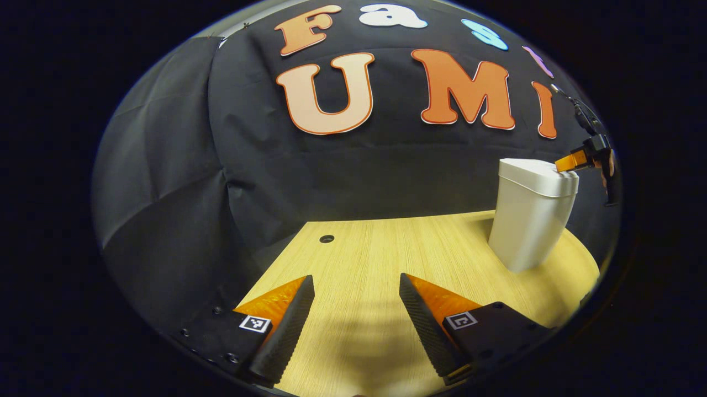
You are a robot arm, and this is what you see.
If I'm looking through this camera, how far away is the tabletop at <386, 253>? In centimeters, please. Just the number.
47

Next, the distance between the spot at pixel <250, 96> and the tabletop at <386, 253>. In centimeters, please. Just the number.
72

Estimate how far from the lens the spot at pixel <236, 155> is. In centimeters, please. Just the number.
47

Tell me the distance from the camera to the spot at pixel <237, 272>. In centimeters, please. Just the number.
51

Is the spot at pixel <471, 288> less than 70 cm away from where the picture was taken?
yes

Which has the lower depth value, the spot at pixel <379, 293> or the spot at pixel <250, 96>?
spot at pixel <379, 293>

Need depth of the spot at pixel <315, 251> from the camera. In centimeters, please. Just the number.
53

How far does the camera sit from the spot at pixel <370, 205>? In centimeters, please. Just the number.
62

